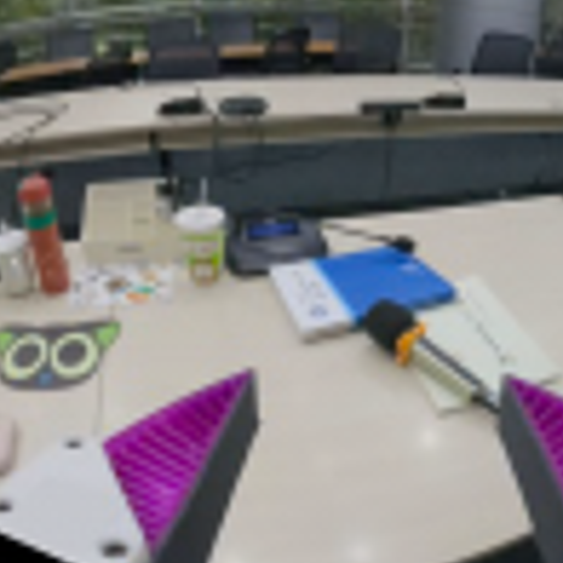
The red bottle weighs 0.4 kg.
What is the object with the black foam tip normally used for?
Picking up speech or sound
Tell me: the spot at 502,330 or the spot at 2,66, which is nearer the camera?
the spot at 502,330
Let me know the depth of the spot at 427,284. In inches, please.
34.7 inches
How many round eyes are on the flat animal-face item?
Two
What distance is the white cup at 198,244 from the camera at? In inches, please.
35.3 inches
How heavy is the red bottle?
The red bottle weighs 0.4 kg.
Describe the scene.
A gripper with purple ribbed pads is over a cream table in what looks like a meeting room. On the table are a microphone, a blue and white item, papers, a lidded cup, a red bottle and other items. Another curved table and dark chairs are in the background.
